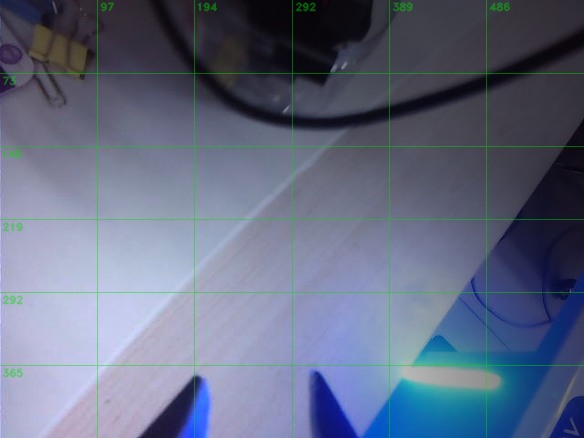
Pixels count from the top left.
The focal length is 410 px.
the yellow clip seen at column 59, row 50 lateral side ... Left
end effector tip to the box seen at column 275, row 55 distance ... 84 millimeters
